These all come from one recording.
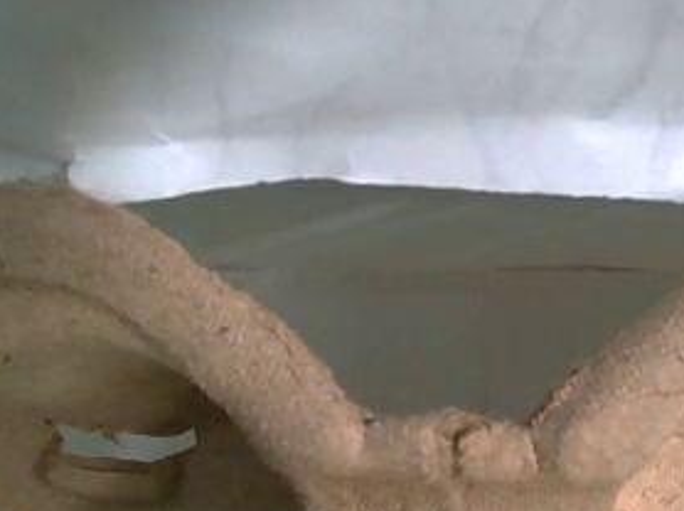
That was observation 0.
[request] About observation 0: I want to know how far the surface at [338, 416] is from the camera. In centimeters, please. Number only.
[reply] 7
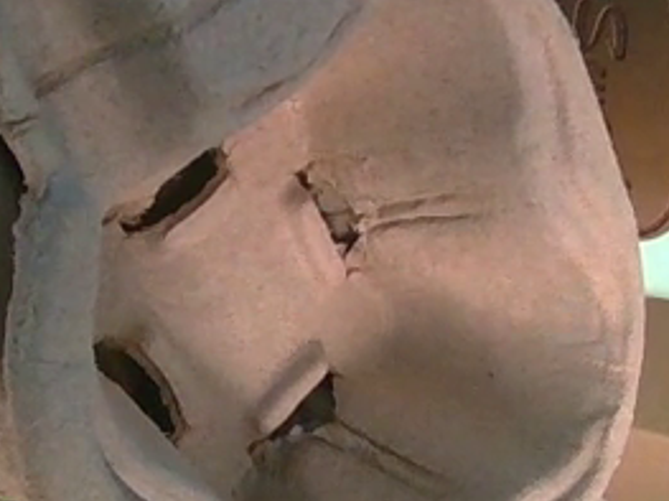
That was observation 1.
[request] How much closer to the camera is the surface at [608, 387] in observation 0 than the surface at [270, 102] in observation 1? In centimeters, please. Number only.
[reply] 5
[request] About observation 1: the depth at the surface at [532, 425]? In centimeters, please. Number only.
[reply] 17
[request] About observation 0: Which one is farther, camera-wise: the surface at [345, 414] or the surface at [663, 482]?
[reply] surface at [663, 482]
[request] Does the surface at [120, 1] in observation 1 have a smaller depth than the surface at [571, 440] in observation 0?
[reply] nope
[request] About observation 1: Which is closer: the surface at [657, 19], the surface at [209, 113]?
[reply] surface at [209, 113]
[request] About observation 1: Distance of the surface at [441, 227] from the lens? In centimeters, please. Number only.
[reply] 17
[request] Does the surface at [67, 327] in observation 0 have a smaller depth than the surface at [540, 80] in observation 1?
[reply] yep
